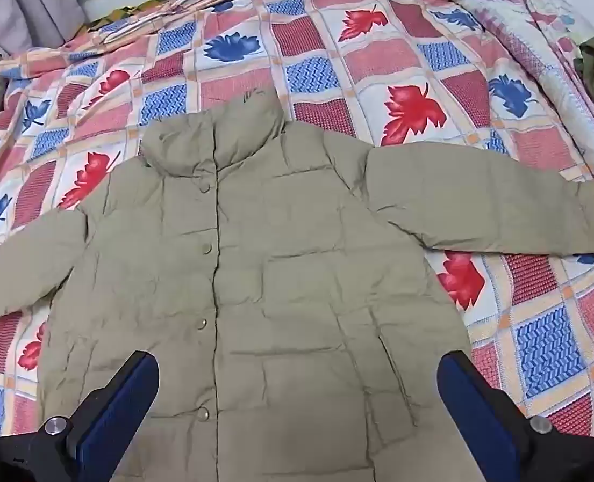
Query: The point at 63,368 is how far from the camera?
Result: Roughly 0.34m.
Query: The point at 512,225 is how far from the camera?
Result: Roughly 0.36m.
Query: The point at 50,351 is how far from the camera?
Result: Roughly 0.36m.
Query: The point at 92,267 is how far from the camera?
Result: Roughly 0.42m.
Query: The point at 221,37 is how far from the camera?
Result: Roughly 0.62m.
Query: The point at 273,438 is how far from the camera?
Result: Roughly 0.28m.
